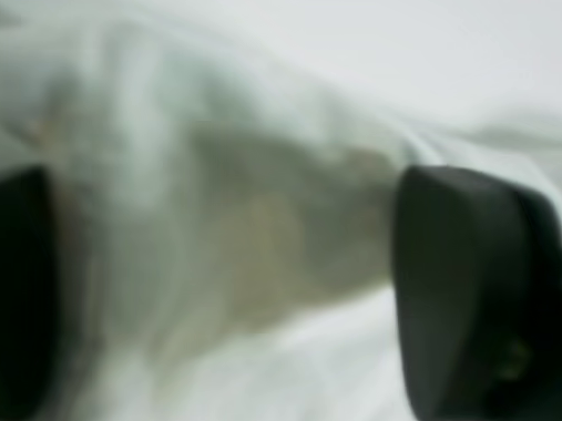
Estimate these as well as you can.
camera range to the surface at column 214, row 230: 107 mm
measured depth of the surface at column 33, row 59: 109 mm
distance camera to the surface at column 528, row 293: 80 mm
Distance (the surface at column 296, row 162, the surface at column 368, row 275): 25 mm
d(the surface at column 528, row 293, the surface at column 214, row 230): 52 mm
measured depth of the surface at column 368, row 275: 114 mm
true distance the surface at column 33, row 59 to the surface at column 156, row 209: 37 mm
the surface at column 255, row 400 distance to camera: 107 mm
